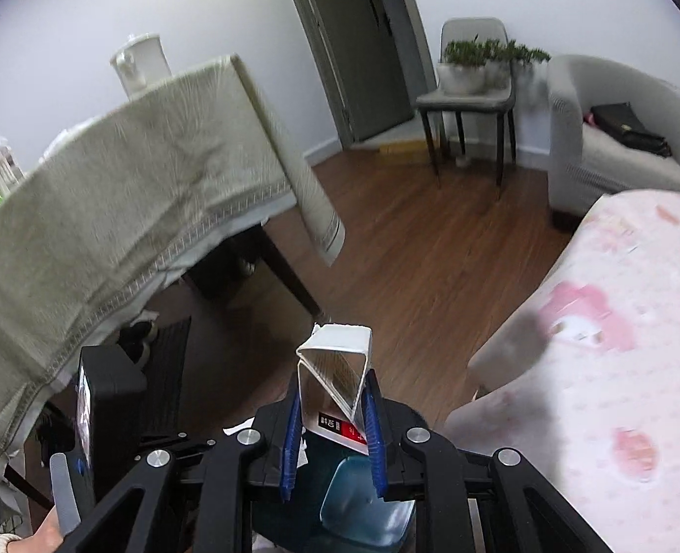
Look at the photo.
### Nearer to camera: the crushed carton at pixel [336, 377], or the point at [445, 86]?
The crushed carton at pixel [336, 377], it seems.

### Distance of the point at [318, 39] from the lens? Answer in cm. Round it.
About 167 centimeters from the camera.

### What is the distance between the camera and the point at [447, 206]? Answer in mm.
I'd say 1188 millimeters.

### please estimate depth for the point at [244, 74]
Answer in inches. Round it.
Approximately 15 inches.

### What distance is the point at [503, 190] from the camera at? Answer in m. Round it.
I'd say 1.18 meters.

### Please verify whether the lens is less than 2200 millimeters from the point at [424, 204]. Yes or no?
Yes

